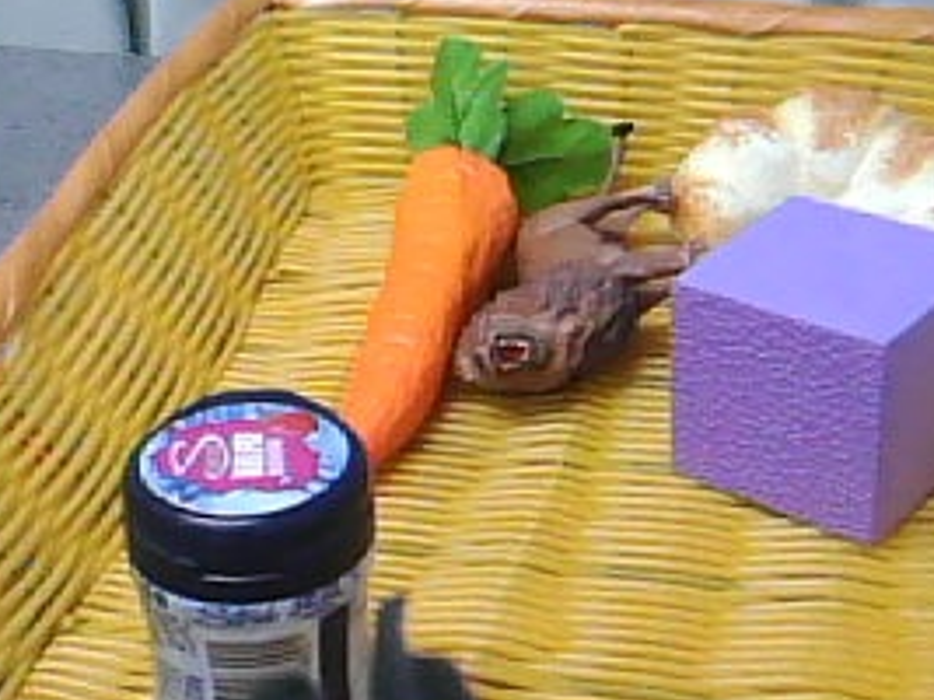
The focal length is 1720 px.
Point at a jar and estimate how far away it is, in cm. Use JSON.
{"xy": [250, 484], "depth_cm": 31.9}
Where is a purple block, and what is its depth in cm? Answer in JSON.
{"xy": [834, 327], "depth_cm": 41.0}
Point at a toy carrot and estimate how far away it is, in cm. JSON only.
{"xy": [498, 159], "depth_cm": 56.3}
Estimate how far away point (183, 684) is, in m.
0.329
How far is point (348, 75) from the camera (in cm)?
59.9
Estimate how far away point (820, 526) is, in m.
0.438
